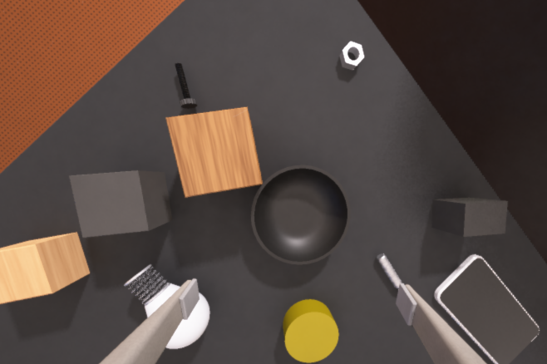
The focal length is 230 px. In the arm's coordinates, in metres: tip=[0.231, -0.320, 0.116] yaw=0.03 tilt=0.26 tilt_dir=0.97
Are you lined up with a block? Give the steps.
Block: at (215, 151)
Going straight down, the gripper lands at: (280, 234)
Error right in the picture ≈ -0.053 m
Error up in the picture ≈ 0.078 m
Picture right, in the arm's axes = (cos(yaw), sin(yaw)) = (cos(0.03), sin(0.03)) = (1.000, 0.030)
Picture up, in the arm's axes = (-sin(yaw), cos(yaw)) = (-0.030, 1.000)
Move = error right × picture right + error up × picture up = -0.053 × (1.000, 0.030) + 0.078 × (-0.030, 1.000) = (-0.055, 0.076) m
Goal = tip + move = (0.231, -0.320) + (-0.055, 0.076) = (0.176, -0.244) m
Length of the move = √((-0.055)² + 0.076²) = 0.094 m
Lined up (within 0.02 m)? 0.094 ≥ 0.02, so no
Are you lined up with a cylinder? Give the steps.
Cylinder: at (309, 331)
Going straight down, the gripper lands at: (280, 234)
Error right in the picture ≈ 0.029 m
Error up in the picture ≈ -0.098 m
Picture right, in the arm's axes = (cos(yaw), sin(yaw)) = (cos(0.03), sin(0.03)) = (1.000, 0.030)
Picture up, in the arm's axes = (-sin(yaw), cos(yaw)) = (-0.030, 1.000)
Move = error right × picture right + error up × picture up = 0.029 × (1.000, 0.030) + (-0.098) × (-0.030, 1.000) = (0.032, -0.097) m
Goal = tip + move = (0.231, -0.320) + (0.032, -0.097) = (0.263, -0.417) m
Length of the move = √(0.032² + (-0.097)²) = 0.102 m
Lined up (within 0.02 m)? 0.102 ≥ 0.02, so no
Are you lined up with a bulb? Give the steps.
Bulb: at (159, 295)
Going straight down, the gripper lands at: (280, 234)
Error right in the picture ≈ -0.108 m
Error up in the picture ≈ -0.044 m
Picture right, in the arm's axes = (cos(yaw), sin(yaw)) = (cos(0.03), sin(0.03)) = (1.000, 0.030)
Picture up, in the arm's axes = (-sin(yaw), cos(yaw)) = (-0.030, 1.000)
Move = error right × picture right + error up × picture up = -0.108 × (1.000, 0.030) + (-0.044) × (-0.030, 1.000) = (-0.107, -0.047) m
Goal = tip + move = (0.231, -0.320) + (-0.107, -0.047) = (0.124, -0.367) m
Length of the move = √((-0.107)² + (-0.047)²) = 0.117 m
Lined up (within 0.02 m)? 0.117 ≥ 0.02, so no
